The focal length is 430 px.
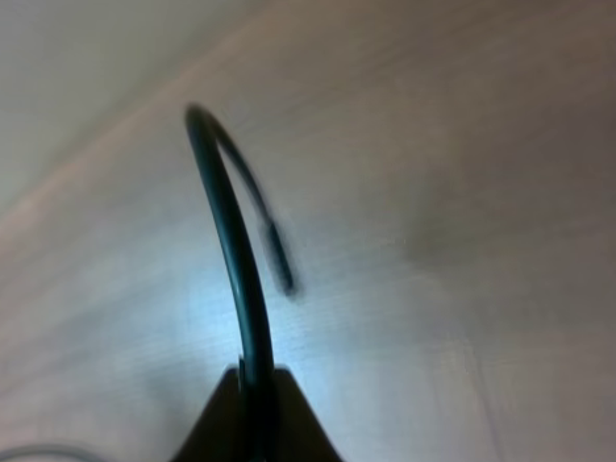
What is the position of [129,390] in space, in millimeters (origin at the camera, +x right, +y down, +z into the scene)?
(-166, 148, 380)

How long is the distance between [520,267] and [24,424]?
549 millimetres

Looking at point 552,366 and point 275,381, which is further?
point 552,366

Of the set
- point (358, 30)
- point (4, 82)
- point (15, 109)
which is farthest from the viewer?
point (15, 109)

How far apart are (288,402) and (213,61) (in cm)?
34.7

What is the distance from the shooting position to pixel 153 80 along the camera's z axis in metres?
0.396

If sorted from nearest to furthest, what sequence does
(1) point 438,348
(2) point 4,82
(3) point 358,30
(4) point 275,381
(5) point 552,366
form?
(4) point 275,381, (5) point 552,366, (1) point 438,348, (3) point 358,30, (2) point 4,82

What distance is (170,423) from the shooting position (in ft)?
1.153

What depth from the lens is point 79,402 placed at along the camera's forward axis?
1.378 feet

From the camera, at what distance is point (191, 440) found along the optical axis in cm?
6.1

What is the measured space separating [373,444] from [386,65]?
0.779 ft

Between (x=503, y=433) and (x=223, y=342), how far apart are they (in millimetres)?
195

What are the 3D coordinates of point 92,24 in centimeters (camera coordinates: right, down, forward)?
(-16.9, -16.3, 31.7)

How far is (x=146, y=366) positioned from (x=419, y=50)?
0.333 meters

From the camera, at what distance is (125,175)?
41.2 cm

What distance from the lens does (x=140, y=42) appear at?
0.348m

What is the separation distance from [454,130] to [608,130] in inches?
2.77

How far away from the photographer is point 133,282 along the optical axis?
1.287 ft

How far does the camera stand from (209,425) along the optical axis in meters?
0.065

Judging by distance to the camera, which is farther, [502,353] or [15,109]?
[15,109]

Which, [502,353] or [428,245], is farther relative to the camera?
[428,245]

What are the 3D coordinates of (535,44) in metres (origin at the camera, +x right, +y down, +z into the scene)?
(0.120, -0.100, 0.240)

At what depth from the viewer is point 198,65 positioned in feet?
1.218
